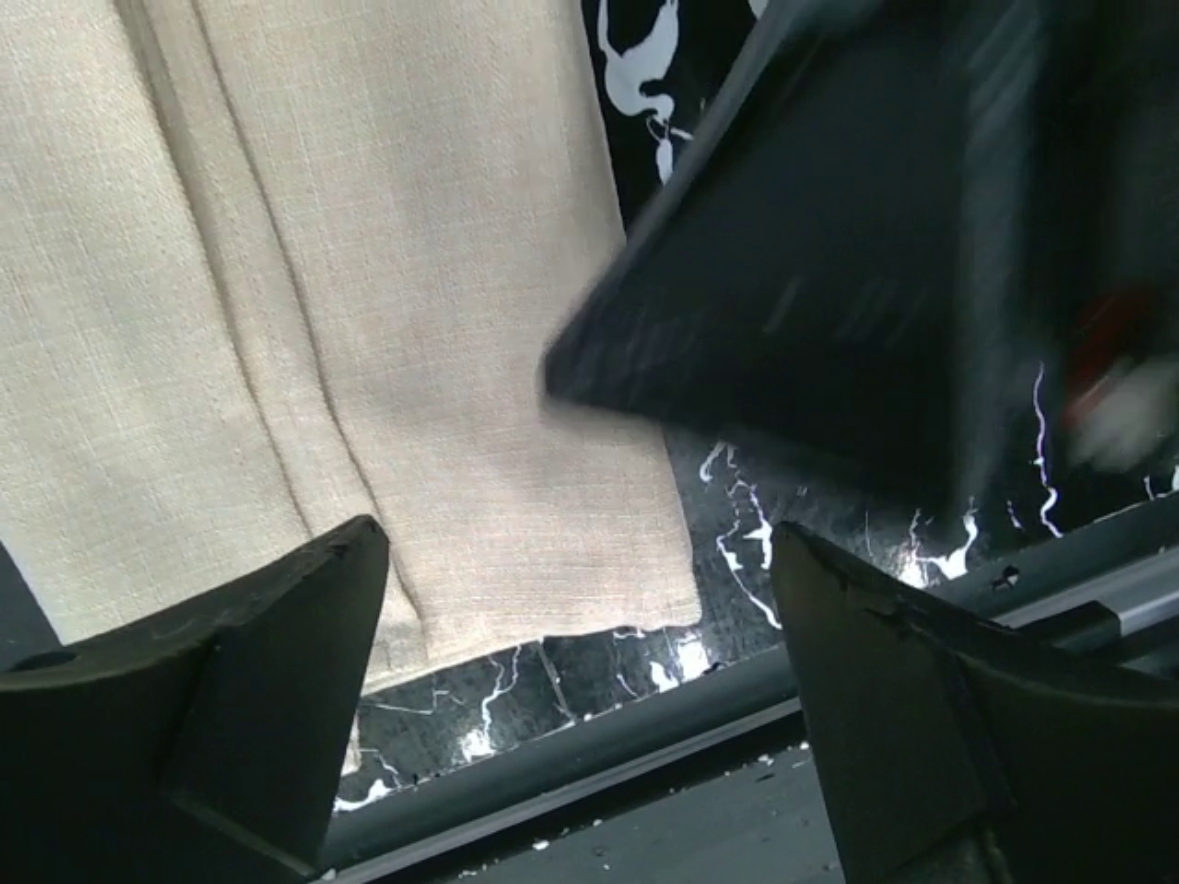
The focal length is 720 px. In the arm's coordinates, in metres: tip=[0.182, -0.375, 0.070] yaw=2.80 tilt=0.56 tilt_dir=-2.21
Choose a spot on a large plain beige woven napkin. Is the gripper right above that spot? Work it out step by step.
Large plain beige woven napkin: at (304, 229)
Spot straight below the gripper: (547, 450)
Offset right in the picture ≈ -0.059 m
Offset up in the picture ≈ 0.060 m
Picture right, in the arm's axes = (cos(yaw), sin(yaw)) = (cos(2.80), sin(2.80)) = (-0.942, 0.335)
Picture up, in the arm's axes = (-sin(yaw), cos(yaw)) = (-0.335, -0.942)
Move = offset right × picture right + offset up × picture up = -0.059 × (-0.942, 0.335) + 0.060 × (-0.335, -0.942) = (0.035, -0.076) m
Target = tip + move = (0.182, -0.375) + (0.035, -0.076) = (0.217, -0.451) m
Length of the move = √(0.035² + (-0.076)²) = 0.084 m
Lined up (within 0.02 m)? 0.084 ≥ 0.02, so no
